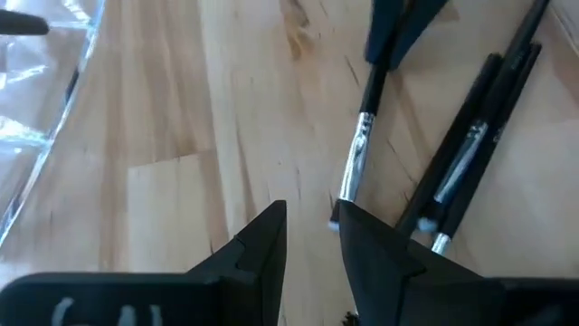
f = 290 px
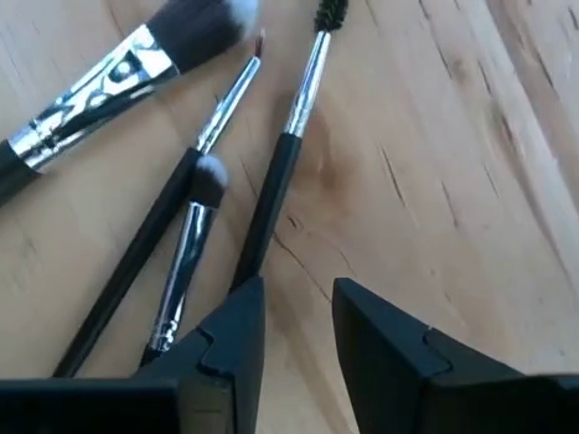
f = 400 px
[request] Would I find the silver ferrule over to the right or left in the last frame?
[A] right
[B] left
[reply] [B] left
